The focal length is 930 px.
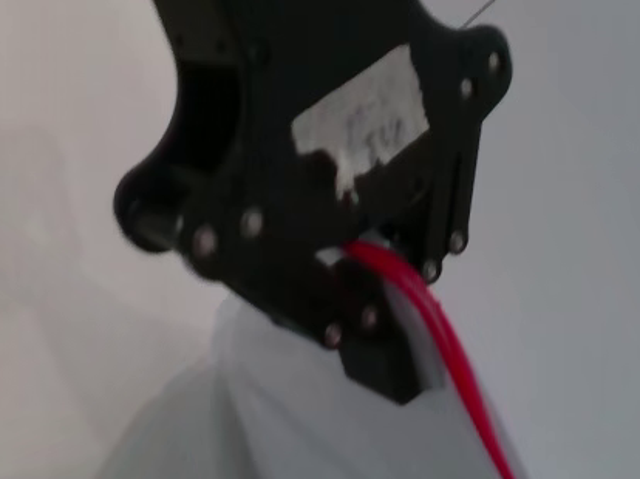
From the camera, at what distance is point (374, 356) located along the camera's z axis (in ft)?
0.680

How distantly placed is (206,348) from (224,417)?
0.027 m

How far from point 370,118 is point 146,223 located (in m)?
0.046

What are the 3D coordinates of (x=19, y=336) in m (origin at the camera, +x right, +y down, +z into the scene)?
(-0.101, 0.032, 0.331)

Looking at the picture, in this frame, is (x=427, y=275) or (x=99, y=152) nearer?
(x=427, y=275)

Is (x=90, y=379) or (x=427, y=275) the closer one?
(x=427, y=275)

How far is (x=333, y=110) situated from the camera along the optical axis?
0.170m

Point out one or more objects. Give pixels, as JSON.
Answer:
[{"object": "bag", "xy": [323, 468]}, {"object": "zipper", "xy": [476, 411]}]

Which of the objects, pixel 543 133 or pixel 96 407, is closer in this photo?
pixel 96 407

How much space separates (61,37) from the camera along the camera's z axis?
37.9 cm

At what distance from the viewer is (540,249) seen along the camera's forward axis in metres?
0.441

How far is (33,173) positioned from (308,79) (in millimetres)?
215

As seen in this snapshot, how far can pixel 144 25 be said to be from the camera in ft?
1.307

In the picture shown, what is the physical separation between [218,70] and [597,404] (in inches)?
11.49

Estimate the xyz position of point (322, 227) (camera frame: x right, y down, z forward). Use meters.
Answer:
(0.000, -0.002, 0.179)

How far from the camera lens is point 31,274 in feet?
1.117

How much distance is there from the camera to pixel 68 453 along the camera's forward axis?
325 millimetres

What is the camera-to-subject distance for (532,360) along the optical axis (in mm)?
432
